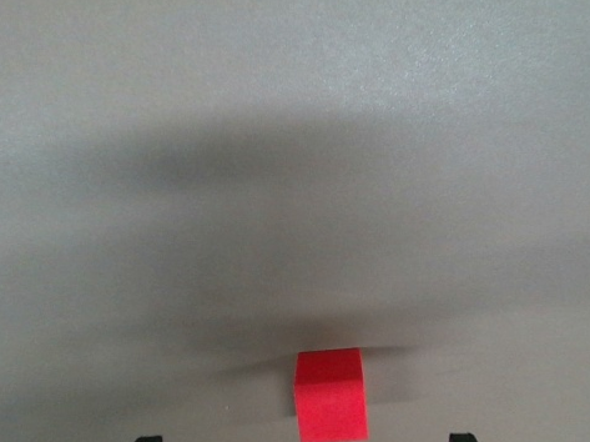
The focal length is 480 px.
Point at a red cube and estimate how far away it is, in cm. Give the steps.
Pixel: (329, 377)
Endpoints: (326, 351), (333, 441)
Size in the image = √((333 - 326)² + (441 - 351)²) = 90 px
Real size ≈ 4.7 cm
Distance from the camera = focal length · real size / size in the image = 480 · 4.7 / 90 = 25.1 cm
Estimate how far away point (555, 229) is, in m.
0.250
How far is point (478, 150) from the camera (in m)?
0.237
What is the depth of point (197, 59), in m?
0.222
